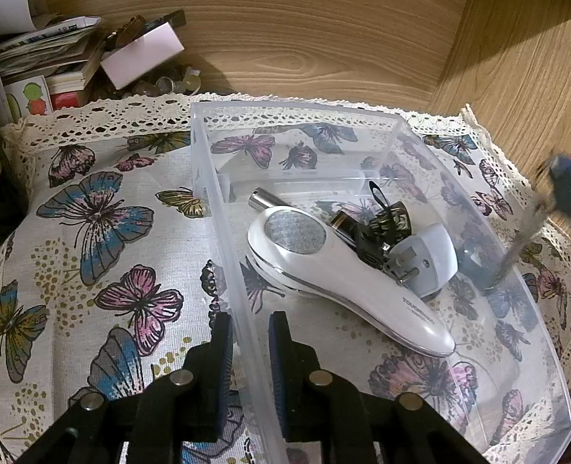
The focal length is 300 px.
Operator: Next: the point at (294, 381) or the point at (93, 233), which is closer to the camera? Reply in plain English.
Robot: The point at (294, 381) is nearer.
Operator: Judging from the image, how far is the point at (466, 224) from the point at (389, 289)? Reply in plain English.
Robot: I'd say 71 millimeters.
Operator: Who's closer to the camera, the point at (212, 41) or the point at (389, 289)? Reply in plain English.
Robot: The point at (389, 289), by the look of it.
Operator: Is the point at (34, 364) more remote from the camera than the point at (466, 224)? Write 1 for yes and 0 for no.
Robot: 0
